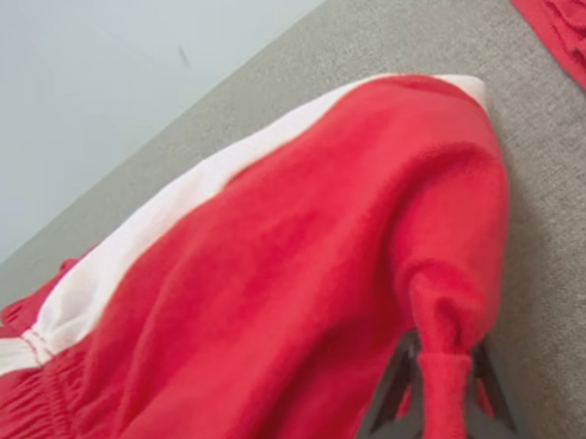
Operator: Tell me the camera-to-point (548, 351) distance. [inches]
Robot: 4.8
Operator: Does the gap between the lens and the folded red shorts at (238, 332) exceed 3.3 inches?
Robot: Yes.
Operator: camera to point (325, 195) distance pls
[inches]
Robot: 5.5
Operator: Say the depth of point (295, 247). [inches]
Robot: 5.4
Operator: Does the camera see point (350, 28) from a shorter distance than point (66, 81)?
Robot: Yes.
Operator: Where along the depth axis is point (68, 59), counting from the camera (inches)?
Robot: 23.4
